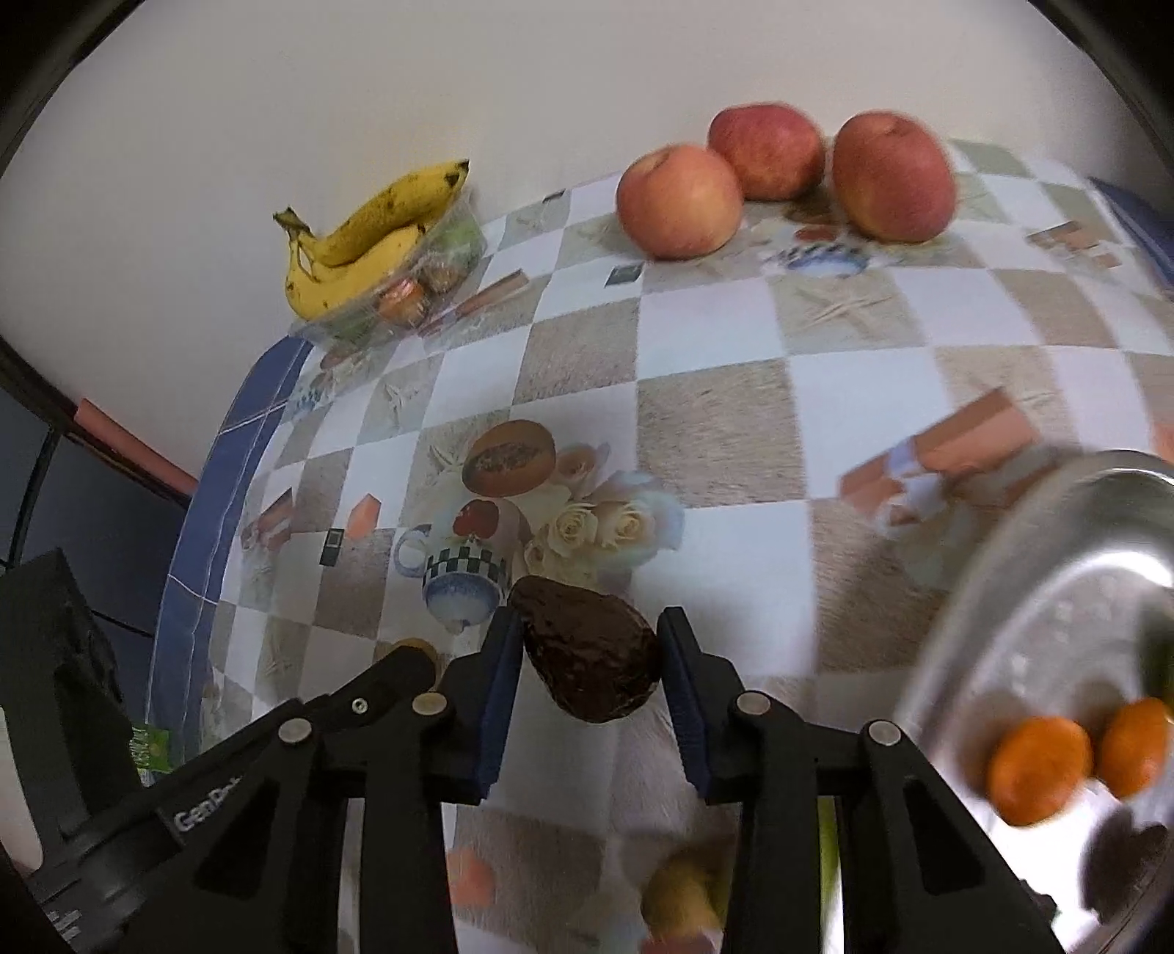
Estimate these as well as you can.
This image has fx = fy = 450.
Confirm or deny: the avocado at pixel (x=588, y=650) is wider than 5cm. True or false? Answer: false
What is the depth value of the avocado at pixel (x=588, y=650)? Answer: Its depth is about 10.7cm.
